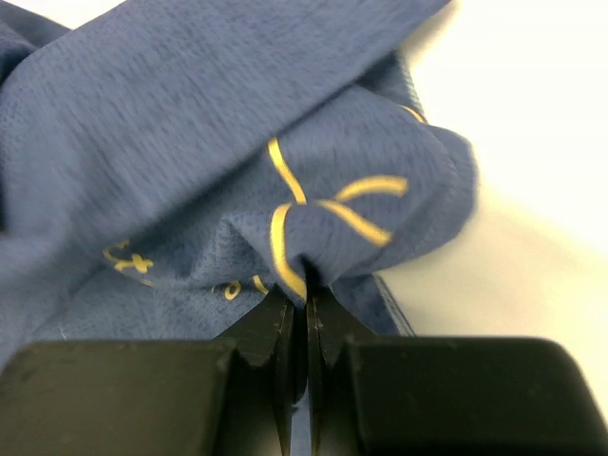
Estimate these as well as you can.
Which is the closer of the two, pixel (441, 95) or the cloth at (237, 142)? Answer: cloth at (237, 142)
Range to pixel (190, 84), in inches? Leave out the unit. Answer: 5.1
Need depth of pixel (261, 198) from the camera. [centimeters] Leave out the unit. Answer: 13.3
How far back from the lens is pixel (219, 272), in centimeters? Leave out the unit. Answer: 12.7
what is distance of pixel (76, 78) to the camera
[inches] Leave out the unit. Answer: 5.0
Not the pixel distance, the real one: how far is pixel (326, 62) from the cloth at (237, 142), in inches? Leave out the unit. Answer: 1.7
